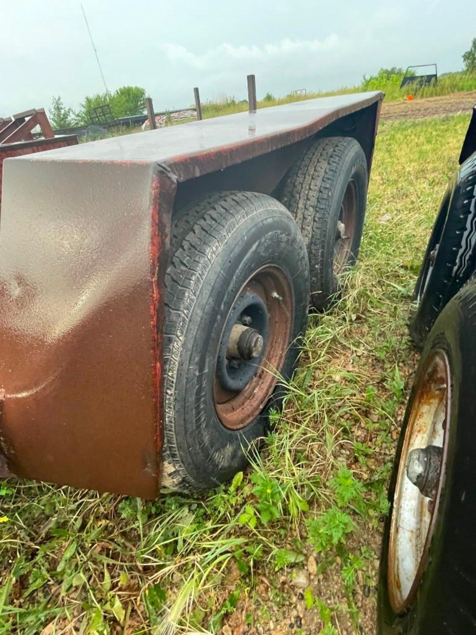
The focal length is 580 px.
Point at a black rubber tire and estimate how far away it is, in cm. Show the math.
Position in the image: (203, 316)
Opposite edges: (188, 489), (244, 194)
Size in the image = sqrt((244 - 188)^2 + (489 - 194)^2) = 300 px
Physical size: about 70.0 cm
Distance from the camera = focal length * physical size / size in the image = 580 * 70.0 / 300 = 135.3 cm
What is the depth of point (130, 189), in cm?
116.5
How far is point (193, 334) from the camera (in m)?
1.278
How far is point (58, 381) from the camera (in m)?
1.241
